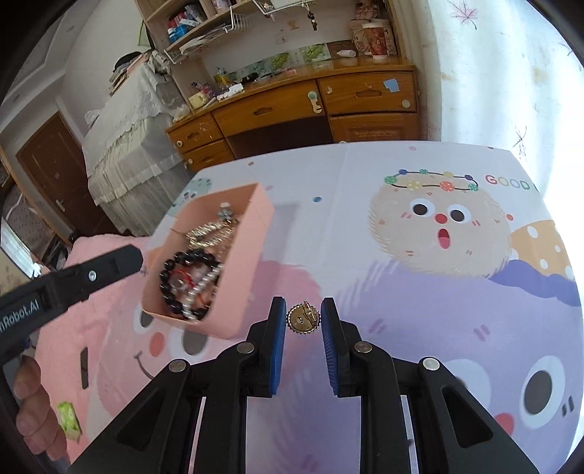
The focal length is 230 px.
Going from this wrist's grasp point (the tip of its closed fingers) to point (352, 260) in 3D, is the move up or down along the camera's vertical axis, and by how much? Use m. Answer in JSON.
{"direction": "up", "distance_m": 0.028}

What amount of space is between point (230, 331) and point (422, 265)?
19.5cm

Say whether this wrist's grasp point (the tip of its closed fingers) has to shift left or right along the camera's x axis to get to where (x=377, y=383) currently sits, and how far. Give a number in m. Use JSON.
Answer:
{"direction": "right", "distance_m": 0.023}

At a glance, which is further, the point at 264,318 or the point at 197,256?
the point at 197,256

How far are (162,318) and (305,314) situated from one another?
172 millimetres

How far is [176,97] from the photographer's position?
0.971 m

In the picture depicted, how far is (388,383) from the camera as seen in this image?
5.8 cm

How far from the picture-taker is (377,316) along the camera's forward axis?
0.585 ft

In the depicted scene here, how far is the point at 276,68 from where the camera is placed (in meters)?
1.009

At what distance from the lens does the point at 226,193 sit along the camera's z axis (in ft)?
0.932

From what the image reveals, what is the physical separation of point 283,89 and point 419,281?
82.6 cm

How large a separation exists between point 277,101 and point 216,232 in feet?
2.294

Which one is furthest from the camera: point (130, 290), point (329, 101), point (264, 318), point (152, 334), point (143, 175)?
point (143, 175)

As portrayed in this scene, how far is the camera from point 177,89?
3.098ft

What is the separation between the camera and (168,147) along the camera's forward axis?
1.058 m

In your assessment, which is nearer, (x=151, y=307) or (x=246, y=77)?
(x=151, y=307)

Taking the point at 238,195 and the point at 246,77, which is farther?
the point at 246,77

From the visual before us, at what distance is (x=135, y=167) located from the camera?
105.8 centimetres

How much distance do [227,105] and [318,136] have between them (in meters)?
0.418

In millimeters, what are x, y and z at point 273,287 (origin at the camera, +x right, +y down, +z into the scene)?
(-29, 37, 228)

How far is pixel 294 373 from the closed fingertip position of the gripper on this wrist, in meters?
0.079

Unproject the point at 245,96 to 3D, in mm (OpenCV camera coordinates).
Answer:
(-230, -627, 726)

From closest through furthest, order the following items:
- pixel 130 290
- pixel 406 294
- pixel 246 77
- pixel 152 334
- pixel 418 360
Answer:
1. pixel 418 360
2. pixel 406 294
3. pixel 152 334
4. pixel 130 290
5. pixel 246 77

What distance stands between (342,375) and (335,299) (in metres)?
0.131

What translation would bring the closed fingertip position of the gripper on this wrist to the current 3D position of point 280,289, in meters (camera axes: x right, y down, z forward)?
(-0.024, 0.002, 0.095)

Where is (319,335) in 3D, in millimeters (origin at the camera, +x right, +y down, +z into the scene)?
(15, 73, 184)

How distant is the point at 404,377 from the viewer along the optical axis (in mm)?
66
